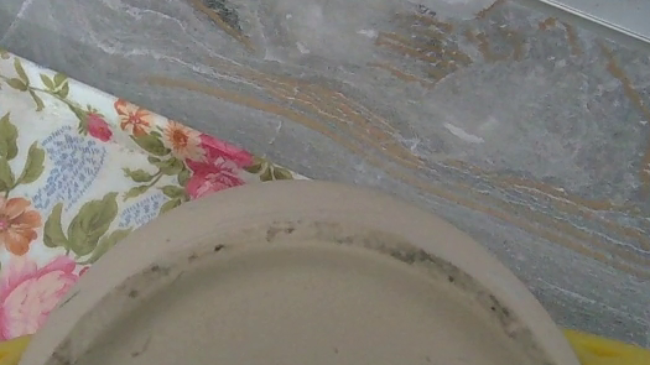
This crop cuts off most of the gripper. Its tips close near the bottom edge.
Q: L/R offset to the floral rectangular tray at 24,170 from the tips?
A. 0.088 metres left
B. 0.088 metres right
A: A. 0.088 metres left
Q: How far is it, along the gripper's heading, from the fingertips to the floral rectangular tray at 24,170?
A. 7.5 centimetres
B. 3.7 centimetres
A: A. 7.5 centimetres
